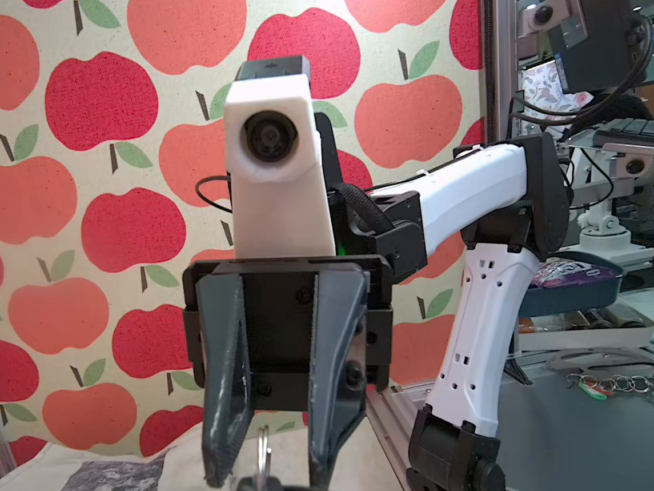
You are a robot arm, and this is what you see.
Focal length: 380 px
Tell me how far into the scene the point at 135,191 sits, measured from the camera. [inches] ~24.8in
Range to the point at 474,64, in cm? ~72.3cm
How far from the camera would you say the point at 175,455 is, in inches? ~20.2in
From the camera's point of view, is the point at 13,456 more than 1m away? no
